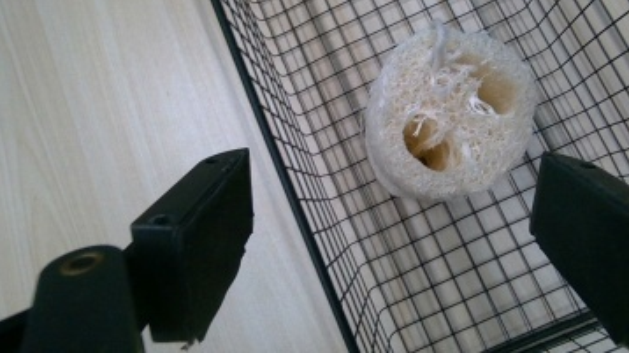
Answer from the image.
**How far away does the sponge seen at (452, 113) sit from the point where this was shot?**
Around 13.7 centimetres.

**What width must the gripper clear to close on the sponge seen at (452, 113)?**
Close to 6.1 centimetres.

